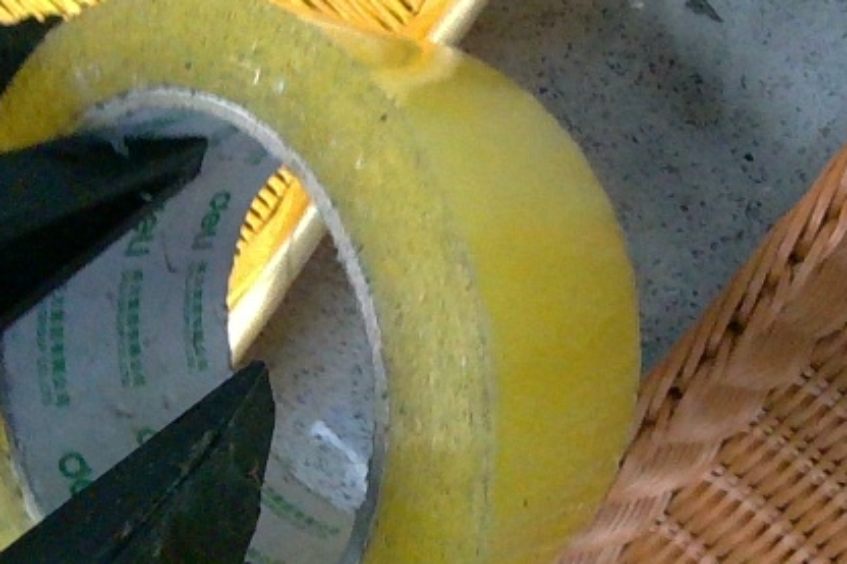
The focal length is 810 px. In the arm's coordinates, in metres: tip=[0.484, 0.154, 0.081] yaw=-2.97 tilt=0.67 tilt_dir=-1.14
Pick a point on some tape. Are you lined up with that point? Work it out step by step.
Tape: at (489, 312)
Spot straight below the gripper: (599, 376)
Error right in the picture ≈ -0.011 m
Error up in the picture ≈ 0.009 m
Picture right, in the arm's axes = (cos(yaw), sin(yaw)) = (cos(-2.97), sin(-2.97)) = (-0.985, -0.171)
Picture up, in the arm's axes = (-sin(yaw), cos(yaw)) = (0.171, -0.985)
Move = error right × picture right + error up × picture up = -0.011 × (-0.985, -0.171) + 0.009 × (0.171, -0.985) = (0.012, -0.007) m
Target = tip + move = (0.484, 0.154) + (0.012, -0.007) = (0.496, 0.147) m
Distance to move = √(0.012² + (-0.007)²) = 0.014 m
Lined up (within 0.02 m)? 0.014 < 0.02, so yes
